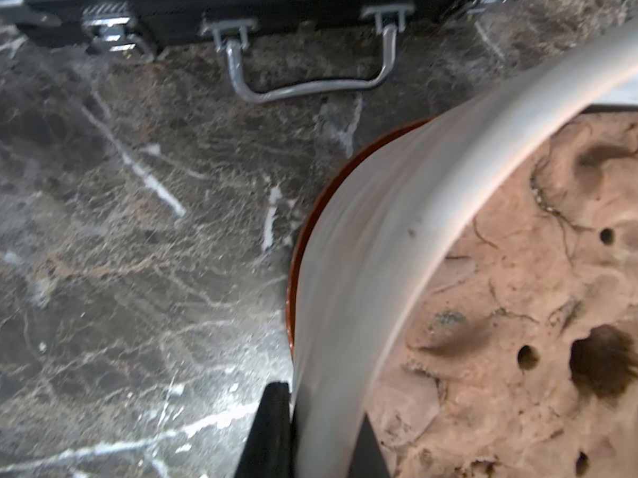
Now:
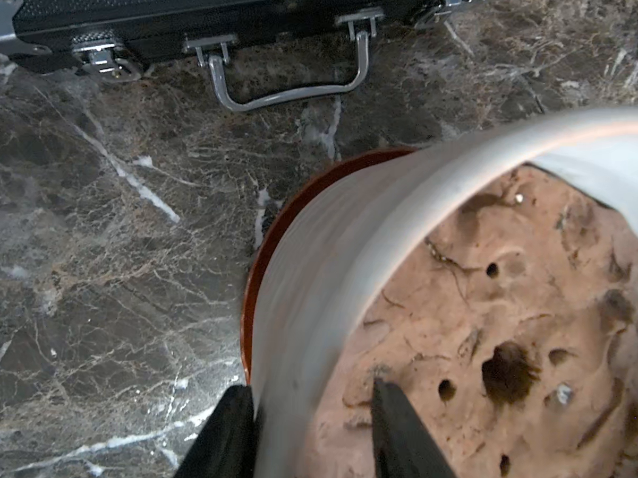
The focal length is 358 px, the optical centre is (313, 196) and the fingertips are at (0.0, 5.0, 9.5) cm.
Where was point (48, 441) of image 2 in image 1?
[30, 442]
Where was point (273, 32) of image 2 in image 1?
[295, 20]
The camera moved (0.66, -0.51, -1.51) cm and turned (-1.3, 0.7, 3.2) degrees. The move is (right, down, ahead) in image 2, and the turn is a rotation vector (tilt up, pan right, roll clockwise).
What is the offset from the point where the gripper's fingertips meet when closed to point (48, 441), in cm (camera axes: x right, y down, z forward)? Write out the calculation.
Match in image 1: (30, 442)
Lens distortion: small
Corrected for the turn = (30, 442) rotated by (1.3, -0.7, -3.2) degrees = (41, 448)
Disparity in x = 41 - 48 = -7 px, too small to triangulate
Depth ≈ 22.7 cm
Right of the camera ≈ -16.8 cm
Down from the camera ≈ 14.6 cm
Offset = (right, down, depth) - fingertips = (-16.8, 14.6, 22.7) - (0.0, 5.0, 9.5) = (-16.8, 9.6, 13.2) cm
If I closed now, would that point be between the fingertips? no
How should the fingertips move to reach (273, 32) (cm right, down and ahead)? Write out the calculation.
Match in image 1: (295, 20)
Lens distortion: small
Corrected for the turn = (295, 20) rotated by (1.3, -0.7, -3.2) degrees = (280, 11)
Disparity in y = 11 - 32 = -21 px
Pixels from centre = 11 - 196 = -185 px
Depth = (focal length · move down - pixels from centre · move ahead) / disparity = (358 · (-0.51) - (-185) · (-1.51)) / (-21) = (-182.58 - 279.35) / (-21) = -461.93 / (-21) = 22.0 cm
Right of the camera ≈ -2.4 cm
Down from the camera ≈ -9.5 cm
Offset = (right, down, depth) - fingertips = (-2.4, -9.5, 22.0) - (0.0, 5.0, 9.5) = (-2.4, -14.5, 12.5) cm
If I closed now, would that point be between the fingertips? no
